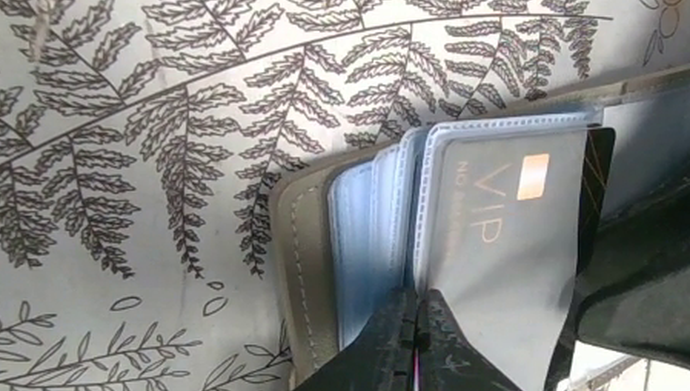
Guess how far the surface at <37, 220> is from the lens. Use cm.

10.8 cm

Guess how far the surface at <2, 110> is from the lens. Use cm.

10.0 cm

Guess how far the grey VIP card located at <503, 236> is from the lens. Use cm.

15.3 cm

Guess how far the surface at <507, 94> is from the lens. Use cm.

15.5 cm

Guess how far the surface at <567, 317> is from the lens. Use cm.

17.4 cm

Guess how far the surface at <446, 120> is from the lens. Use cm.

14.7 cm

